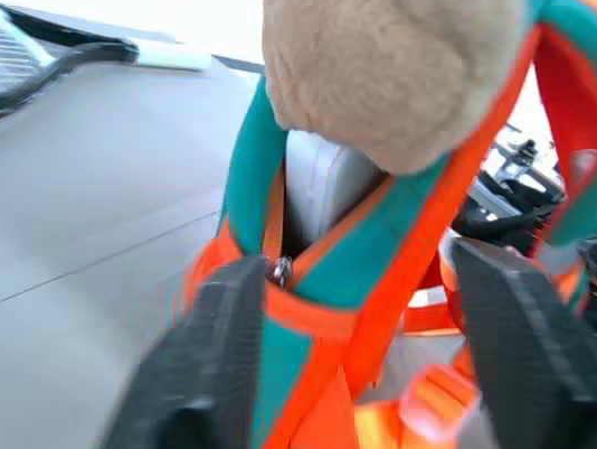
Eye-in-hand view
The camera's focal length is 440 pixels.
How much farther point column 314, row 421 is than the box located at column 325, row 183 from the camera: 39 mm.
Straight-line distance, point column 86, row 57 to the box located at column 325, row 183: 485 mm.
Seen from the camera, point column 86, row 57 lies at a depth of 524 mm.
